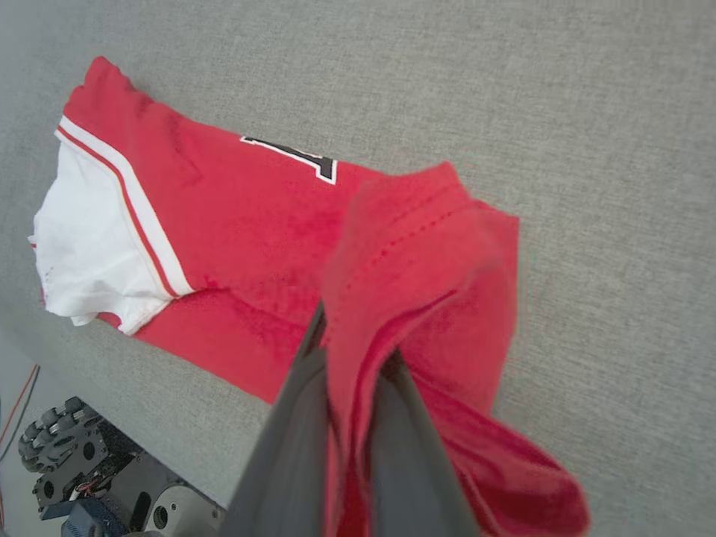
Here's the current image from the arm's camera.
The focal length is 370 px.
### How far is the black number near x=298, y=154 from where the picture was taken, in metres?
Estimated at 0.206 m.

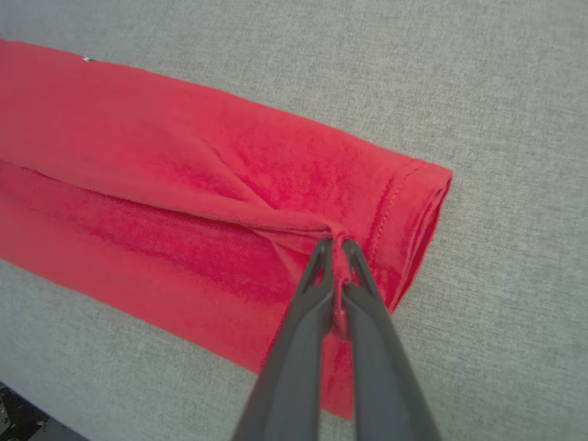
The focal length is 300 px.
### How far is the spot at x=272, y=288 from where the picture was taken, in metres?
Estimated at 0.141 m.

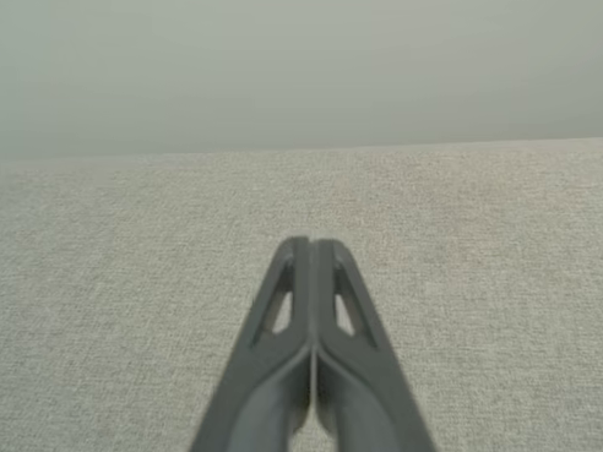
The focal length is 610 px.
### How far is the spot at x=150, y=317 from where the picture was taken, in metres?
Estimated at 0.305 m.

